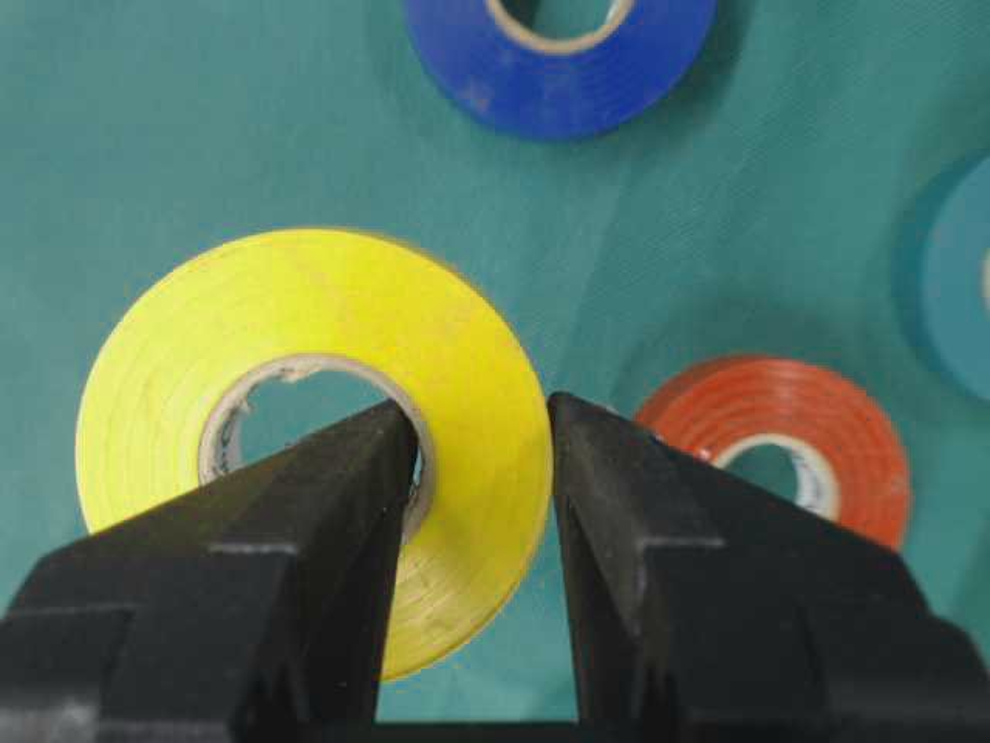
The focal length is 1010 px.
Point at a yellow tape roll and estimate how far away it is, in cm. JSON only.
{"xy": [294, 302], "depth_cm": 13.5}
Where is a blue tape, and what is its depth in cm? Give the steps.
Location: (528, 92)
Opposite edges: (427, 69), (686, 69)
Size in the image = 686 − 427 = 259 px
Physical size ≈ 5.8 cm
Depth = focal length × physical size ÷ size in the image = 1010 × 5.8 ÷ 259 = 22.6 cm
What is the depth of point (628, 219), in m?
0.253
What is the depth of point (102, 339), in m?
0.250
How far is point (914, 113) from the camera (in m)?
0.251
